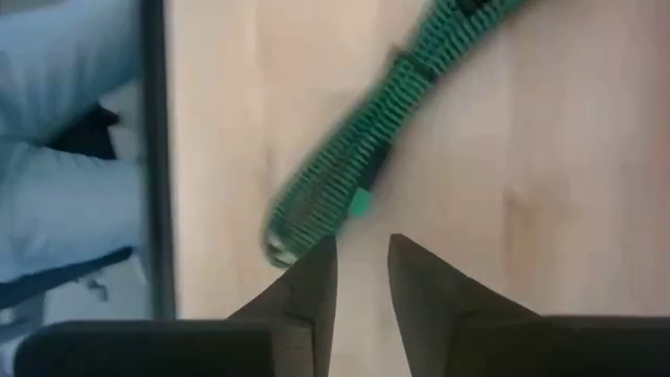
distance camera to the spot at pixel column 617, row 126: 0.11 m.
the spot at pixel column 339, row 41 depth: 0.14 m.
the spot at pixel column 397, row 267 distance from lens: 0.09 m.
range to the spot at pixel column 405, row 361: 0.14 m.
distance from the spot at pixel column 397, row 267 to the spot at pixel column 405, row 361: 0.06 m.
